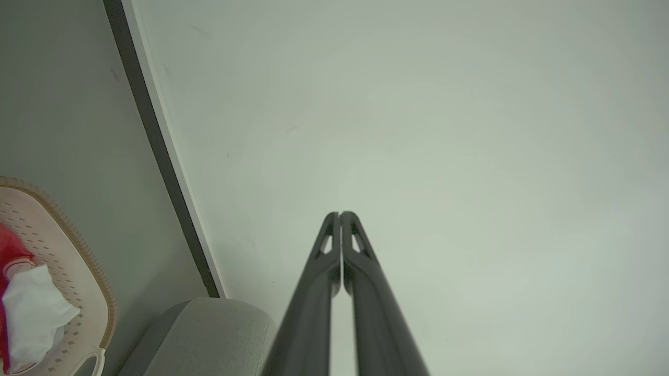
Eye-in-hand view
Say whether the point at (581, 22) sits closer to the lens than the point at (261, 238) does. Return a boolean.

true

Please determine how far apart the point at (261, 238) and the point at (581, 22) are.

~36.6 inches

The point at (209, 286): how much farther than the point at (616, 51)?

~16.5 inches

Which of the point at (143, 157) or the point at (81, 32) is the shorter distance from the camera?

the point at (81, 32)

